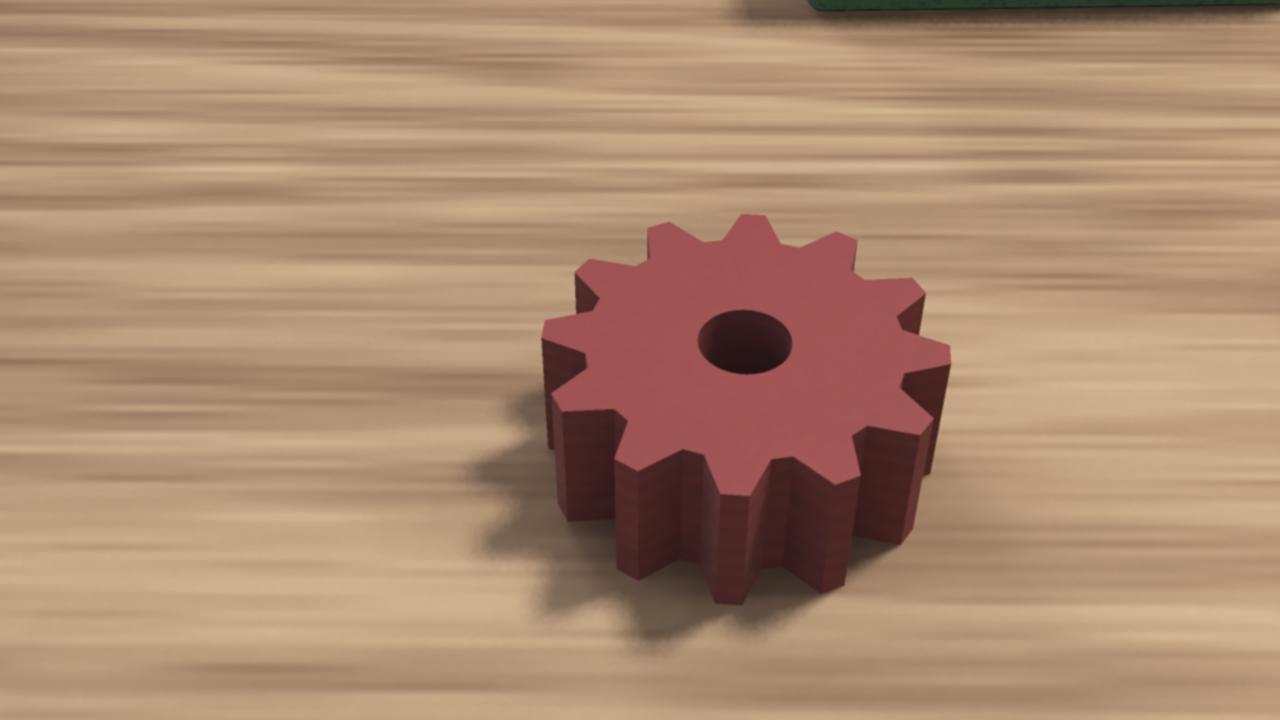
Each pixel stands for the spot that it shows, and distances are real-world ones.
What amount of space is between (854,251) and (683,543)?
0.161 feet

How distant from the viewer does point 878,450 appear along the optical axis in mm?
199

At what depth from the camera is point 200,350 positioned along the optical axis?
238 millimetres

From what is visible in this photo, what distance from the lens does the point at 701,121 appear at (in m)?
0.281

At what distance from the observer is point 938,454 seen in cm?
22.3

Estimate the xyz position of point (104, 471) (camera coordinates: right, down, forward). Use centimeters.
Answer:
(-7.6, 1.6, 22.0)

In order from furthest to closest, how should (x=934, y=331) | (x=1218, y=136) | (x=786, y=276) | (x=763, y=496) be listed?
(x=1218, y=136), (x=934, y=331), (x=786, y=276), (x=763, y=496)

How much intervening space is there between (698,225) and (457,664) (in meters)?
0.093

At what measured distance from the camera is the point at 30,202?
265mm

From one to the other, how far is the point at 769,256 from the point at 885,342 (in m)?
0.023

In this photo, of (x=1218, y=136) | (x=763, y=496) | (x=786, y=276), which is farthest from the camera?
(x=1218, y=136)

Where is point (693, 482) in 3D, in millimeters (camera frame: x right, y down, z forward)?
(7, 15, 197)

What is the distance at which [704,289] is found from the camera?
0.707 ft

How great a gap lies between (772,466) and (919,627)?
1.17 inches

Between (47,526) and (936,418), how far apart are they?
12.2 centimetres

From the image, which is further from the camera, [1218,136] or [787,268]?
[1218,136]

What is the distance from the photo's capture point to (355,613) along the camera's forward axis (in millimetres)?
203

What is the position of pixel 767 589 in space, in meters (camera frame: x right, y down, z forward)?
(0.017, 0.030, 0.205)

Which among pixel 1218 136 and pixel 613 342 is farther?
pixel 1218 136

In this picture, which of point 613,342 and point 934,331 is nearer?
point 613,342

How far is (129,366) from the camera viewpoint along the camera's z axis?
23.6 cm

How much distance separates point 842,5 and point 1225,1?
0.076 metres

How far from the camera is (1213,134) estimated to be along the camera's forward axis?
278mm
